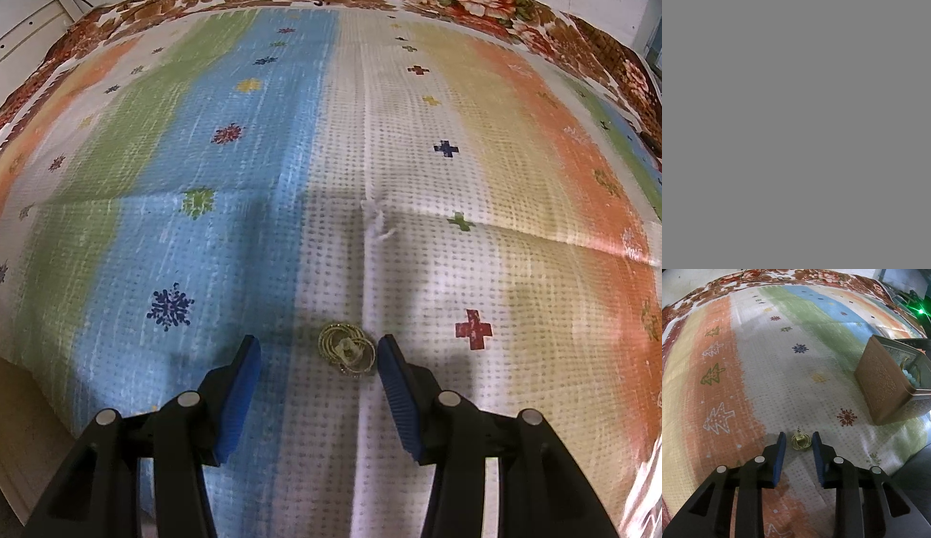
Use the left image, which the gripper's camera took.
Query: Estimate how far from the lens the surface at (x=330, y=97) is.
A) 189 mm
B) 320 mm
C) 543 mm
Result: A) 189 mm
Query: Depth of the surface at (x=381, y=104) minus depth of the surface at (x=219, y=209)?
A) 45 mm
B) 98 mm
Result: A) 45 mm
Query: In this image, which is closer: the surface at (x=408, y=237) or the surface at (x=190, y=366)?
A) the surface at (x=408, y=237)
B) the surface at (x=190, y=366)
Result: B) the surface at (x=190, y=366)
